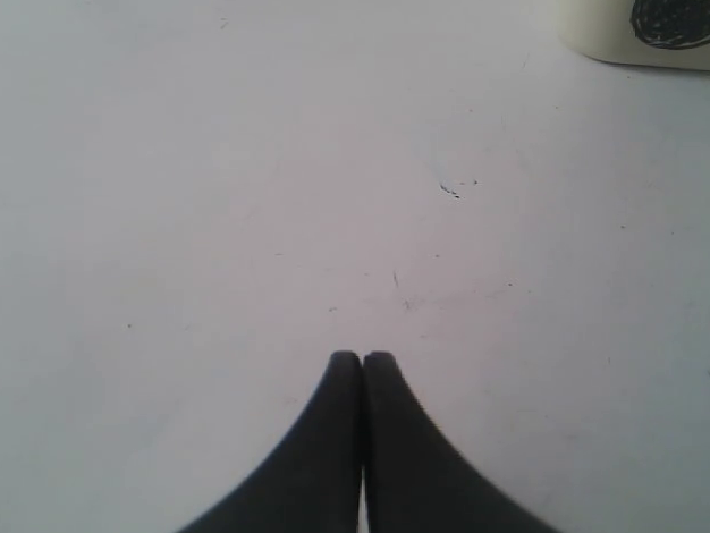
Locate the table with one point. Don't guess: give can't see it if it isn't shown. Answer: (221, 167)
